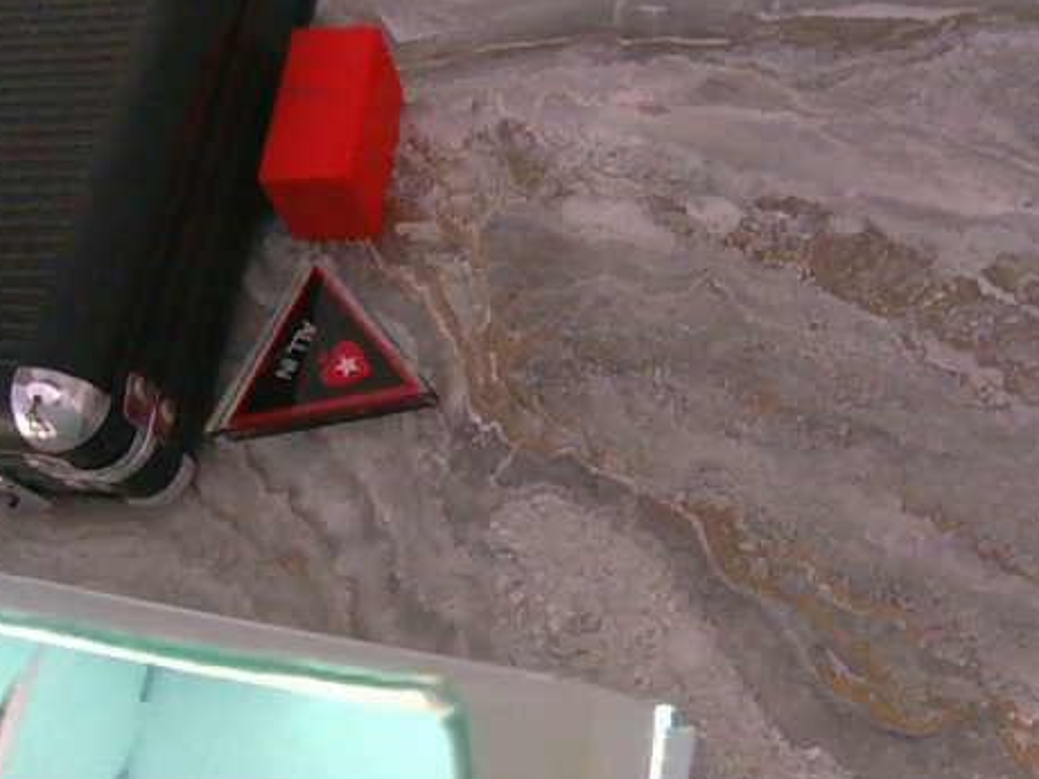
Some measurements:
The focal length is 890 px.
Q1. How long do you think the red block is?
A. 19.4 cm B. 13.6 cm C. 9.5 cm D. 6.7 cm
A1. D

Q2. What's the red block's width?
A. 4.1 cm B. 7.8 cm C. 14.7 cm
A2. A

Q3. I want to know how far the red block is from the camera.
A. 147.1 cm B. 46.9 cm C. 26.5 cm D. 83.1 cm
A3. C

